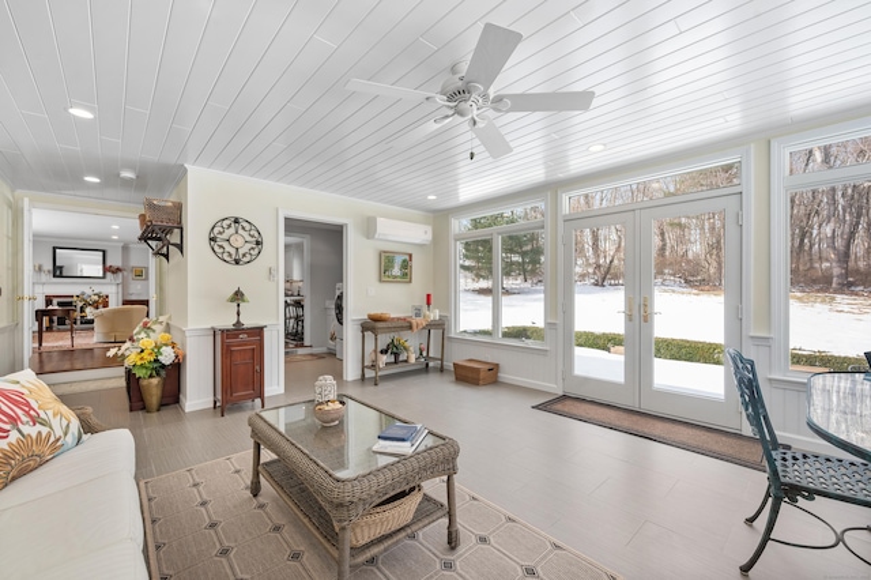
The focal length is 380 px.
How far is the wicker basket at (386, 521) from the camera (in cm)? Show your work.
Endpoints: (349, 537), (422, 497)
Real span ≈ 35.7 cm
Span in pixels = √((422 - 349)² + (537 - 497)²) = 83 px
Distance = focal length × real span / span in pixels = 380 × 35.7 / 83 = 163.4 cm
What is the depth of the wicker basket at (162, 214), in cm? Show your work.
Endpoints: (143, 210), (182, 214)
Real span ≈ 38.7 cm
Span in pixels = √((182 - 143)² + (214 - 210)²) = 39 px
Distance = focal length × real span / span in pixels = 380 × 38.7 / 39 = 377.1 cm
